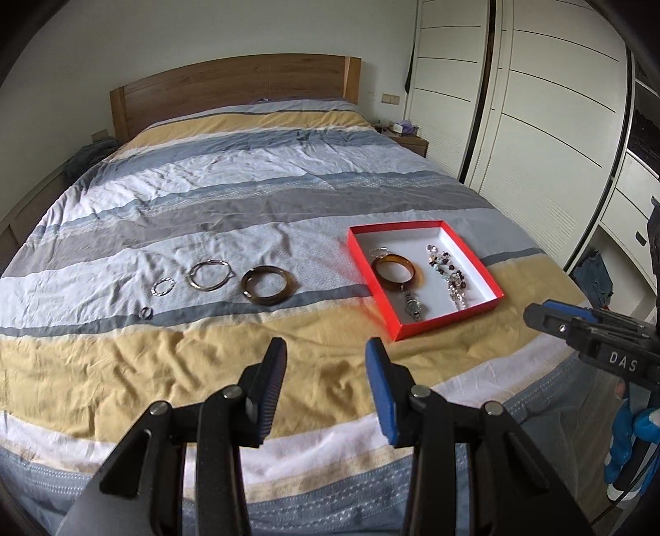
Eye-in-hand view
**Question:** Is the distance from the camera to the red box seen at (452, 320) smaller than the distance from the camera to the wooden headboard seen at (235, 89)? Answer yes or no.
**Answer:** Yes

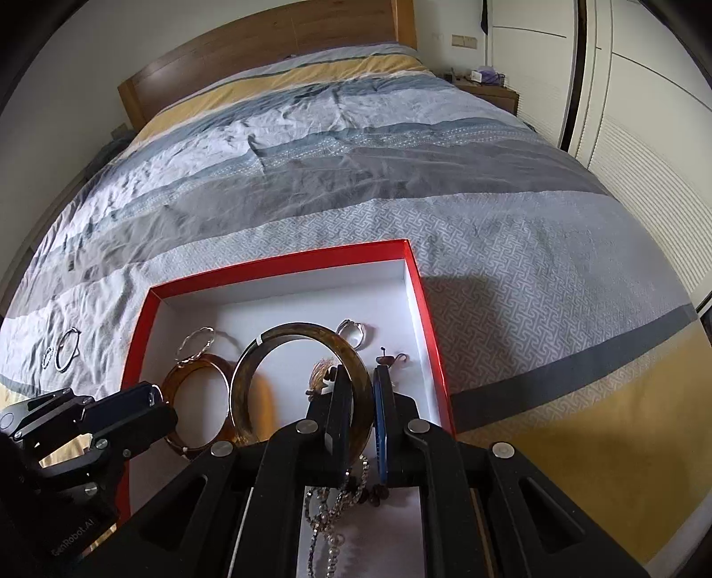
**Question:** Is the distance from the camera to point (338, 449) smaller than the distance from the camera to the striped bedspread seen at (511, 267)? Answer yes or no.
**Answer:** Yes

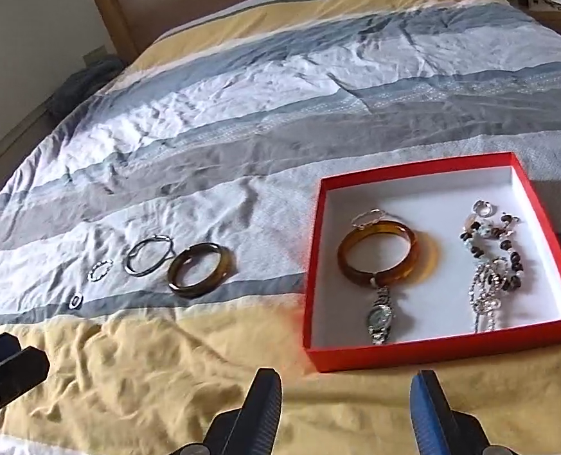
**Question:** Is the distance from the camera to the red box seen at (440, 349) smaller than the distance from the camera to the watch seen at (379, 320)? Answer yes or no.
**Answer:** Yes

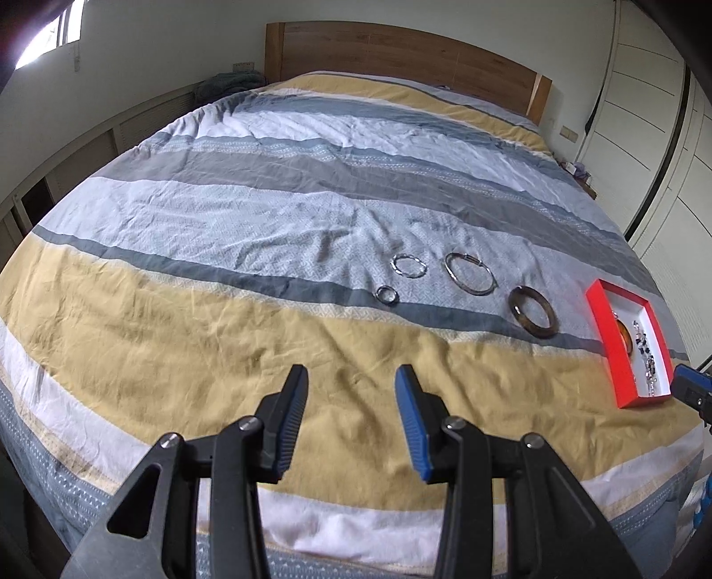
**Question:** Is the distance from the camera to point (223, 206) smaller than the distance from the camera to the striped duvet seen at (232, 339)? Answer yes or no.
**Answer:** No

